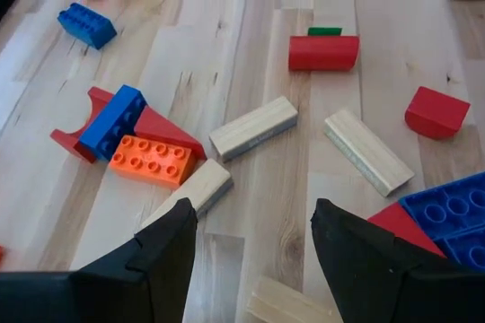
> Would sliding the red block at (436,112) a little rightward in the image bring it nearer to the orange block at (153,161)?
no
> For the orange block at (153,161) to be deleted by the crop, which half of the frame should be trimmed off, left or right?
left
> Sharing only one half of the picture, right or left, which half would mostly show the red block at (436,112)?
right
